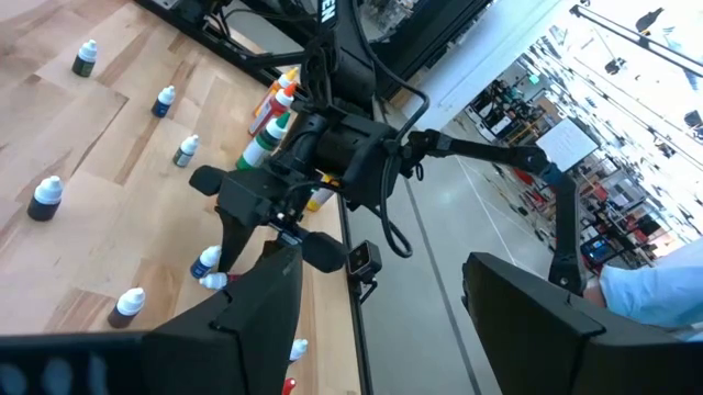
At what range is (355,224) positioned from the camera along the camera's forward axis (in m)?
0.61

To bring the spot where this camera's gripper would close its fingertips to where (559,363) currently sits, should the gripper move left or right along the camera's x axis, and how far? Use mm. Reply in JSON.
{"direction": "right", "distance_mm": 29}

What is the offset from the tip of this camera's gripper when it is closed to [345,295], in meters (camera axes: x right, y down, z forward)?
(-0.022, 0.108, 0.367)

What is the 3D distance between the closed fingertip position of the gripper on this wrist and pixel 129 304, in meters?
0.26

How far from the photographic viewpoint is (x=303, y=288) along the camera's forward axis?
44.0 centimetres

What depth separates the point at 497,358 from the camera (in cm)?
9.0

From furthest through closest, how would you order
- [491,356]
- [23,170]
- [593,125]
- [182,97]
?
[593,125] > [182,97] > [23,170] > [491,356]

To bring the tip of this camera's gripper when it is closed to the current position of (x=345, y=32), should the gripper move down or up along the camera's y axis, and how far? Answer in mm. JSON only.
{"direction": "up", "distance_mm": 185}

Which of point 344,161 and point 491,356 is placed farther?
point 344,161

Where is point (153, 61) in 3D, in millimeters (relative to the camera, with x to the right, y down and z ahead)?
(-309, -214, 541)

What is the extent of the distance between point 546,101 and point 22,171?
5.15m

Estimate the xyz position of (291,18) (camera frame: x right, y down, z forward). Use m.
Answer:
(-0.174, -0.508, 0.981)

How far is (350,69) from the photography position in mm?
343

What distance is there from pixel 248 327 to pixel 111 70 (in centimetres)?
54.8

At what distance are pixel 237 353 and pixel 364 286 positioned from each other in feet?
1.51

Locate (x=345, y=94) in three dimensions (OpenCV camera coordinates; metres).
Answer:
(-0.009, -0.105, 0.352)

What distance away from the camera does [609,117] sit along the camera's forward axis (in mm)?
4123

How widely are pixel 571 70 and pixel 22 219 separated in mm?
5264

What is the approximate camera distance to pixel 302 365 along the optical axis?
0.37 metres

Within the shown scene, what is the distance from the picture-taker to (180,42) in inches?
24.55

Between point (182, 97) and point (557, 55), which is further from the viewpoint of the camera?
point (557, 55)

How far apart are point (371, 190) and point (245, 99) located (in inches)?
16.58

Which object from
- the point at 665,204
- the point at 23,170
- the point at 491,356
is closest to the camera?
the point at 491,356

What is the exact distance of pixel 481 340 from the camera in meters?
0.10

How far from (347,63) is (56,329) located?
1.065ft

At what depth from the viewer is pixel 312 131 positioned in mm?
350

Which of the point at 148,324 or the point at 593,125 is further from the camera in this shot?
the point at 593,125
